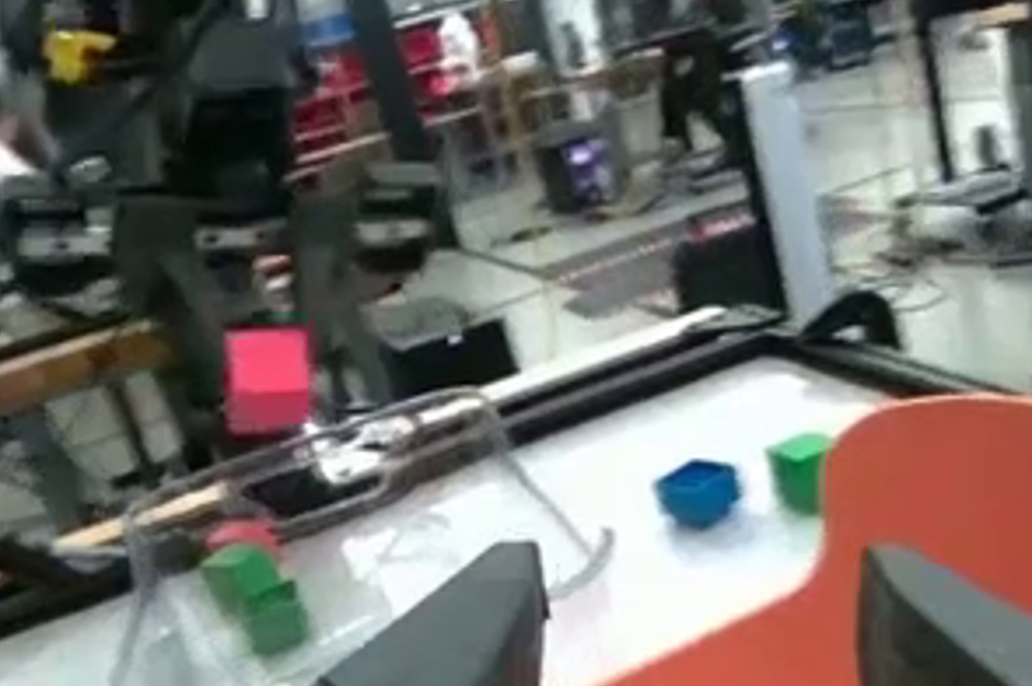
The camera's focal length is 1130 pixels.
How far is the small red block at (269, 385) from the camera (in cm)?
44.3
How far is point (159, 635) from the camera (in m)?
0.636
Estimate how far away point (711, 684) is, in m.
0.330
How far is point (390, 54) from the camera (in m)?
4.527
